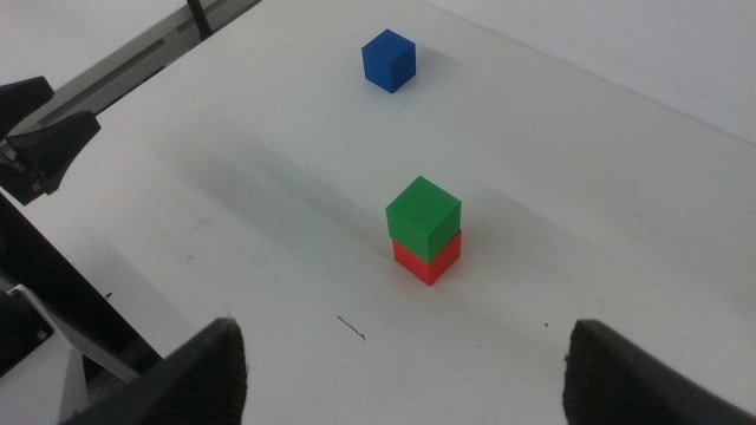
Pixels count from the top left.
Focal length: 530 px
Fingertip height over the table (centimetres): 37
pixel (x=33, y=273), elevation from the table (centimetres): 5
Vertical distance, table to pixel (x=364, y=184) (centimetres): 0
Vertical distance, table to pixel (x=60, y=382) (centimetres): 2
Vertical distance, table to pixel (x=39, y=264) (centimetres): 5
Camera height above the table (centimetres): 49
